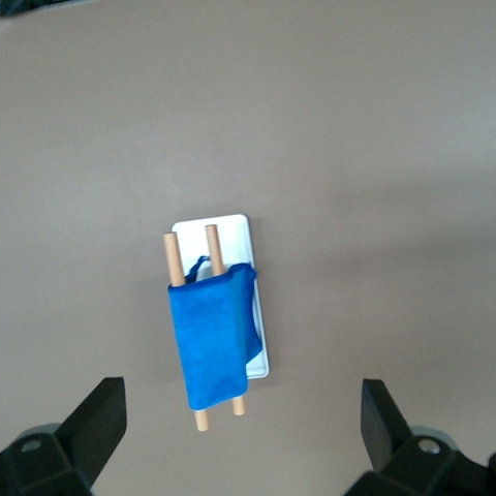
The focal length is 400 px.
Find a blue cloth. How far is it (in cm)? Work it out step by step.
Position in the image: (218, 340)
Opposite edges: (211, 277), (222, 400)
Span in the image = √((222 - 211)² + (400 - 277)²) = 123 px
Physical span ≈ 14.9 cm
Depth = focal length × physical span / span in the image = 400 × 14.9 / 123 = 48.5 cm
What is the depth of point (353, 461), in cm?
60.9
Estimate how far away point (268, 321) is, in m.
0.58
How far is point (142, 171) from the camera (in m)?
0.56
